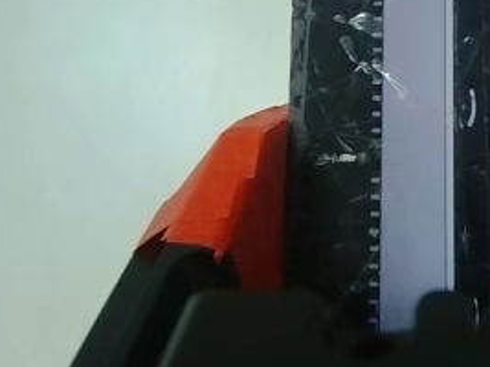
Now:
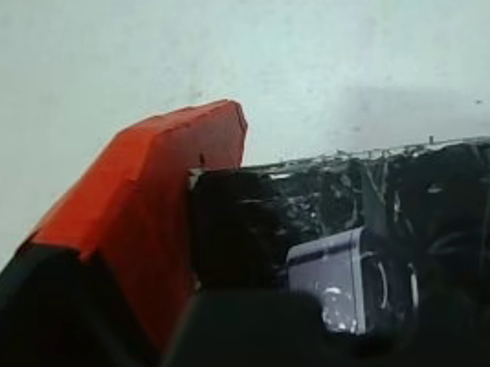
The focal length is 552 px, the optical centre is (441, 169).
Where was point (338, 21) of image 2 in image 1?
out of view
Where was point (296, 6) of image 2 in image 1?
out of view
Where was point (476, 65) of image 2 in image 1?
out of view
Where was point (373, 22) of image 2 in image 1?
out of view
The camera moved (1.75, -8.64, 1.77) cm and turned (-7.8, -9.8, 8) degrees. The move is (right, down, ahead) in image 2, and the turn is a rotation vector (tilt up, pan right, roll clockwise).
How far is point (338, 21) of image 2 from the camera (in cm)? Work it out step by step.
In image 1: out of view, so can't triangulate
Depth ≈ 14.5 cm
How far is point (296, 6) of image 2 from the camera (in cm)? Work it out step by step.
In image 1: out of view, so can't triangulate
Depth ≈ 14.9 cm
